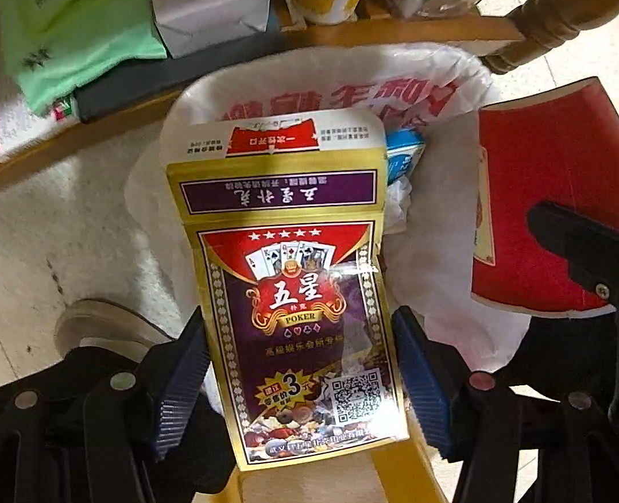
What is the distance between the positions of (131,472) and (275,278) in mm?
71

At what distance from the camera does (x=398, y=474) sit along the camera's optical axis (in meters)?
0.302

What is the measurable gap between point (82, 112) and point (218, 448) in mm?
286

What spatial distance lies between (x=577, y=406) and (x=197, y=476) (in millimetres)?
275

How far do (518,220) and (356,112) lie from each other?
0.228 feet

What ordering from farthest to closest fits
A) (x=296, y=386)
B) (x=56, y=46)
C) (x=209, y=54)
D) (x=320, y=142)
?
(x=209, y=54) → (x=56, y=46) → (x=296, y=386) → (x=320, y=142)

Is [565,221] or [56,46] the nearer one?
[565,221]

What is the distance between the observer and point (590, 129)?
7.7 cm

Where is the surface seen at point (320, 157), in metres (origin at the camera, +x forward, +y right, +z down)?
(0.085, 0.003, -0.023)

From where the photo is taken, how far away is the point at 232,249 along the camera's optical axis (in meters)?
0.106

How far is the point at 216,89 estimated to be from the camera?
0.172 m

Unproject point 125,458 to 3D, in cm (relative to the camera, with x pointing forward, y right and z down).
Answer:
(5.2, -3.5, 4.1)

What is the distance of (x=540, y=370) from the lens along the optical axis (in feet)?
0.868

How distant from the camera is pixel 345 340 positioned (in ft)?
0.359

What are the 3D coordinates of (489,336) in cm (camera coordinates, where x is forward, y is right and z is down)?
(22.6, 12.9, 6.3)

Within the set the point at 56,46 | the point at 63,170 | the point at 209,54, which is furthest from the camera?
the point at 63,170

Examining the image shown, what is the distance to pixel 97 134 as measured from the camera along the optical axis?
0.717 ft

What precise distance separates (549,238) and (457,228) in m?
0.177

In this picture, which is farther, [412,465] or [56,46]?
[412,465]

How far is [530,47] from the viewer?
9.94 inches

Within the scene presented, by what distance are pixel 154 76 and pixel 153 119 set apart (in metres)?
0.048

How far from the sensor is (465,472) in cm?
5.4

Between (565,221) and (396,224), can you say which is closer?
(565,221)
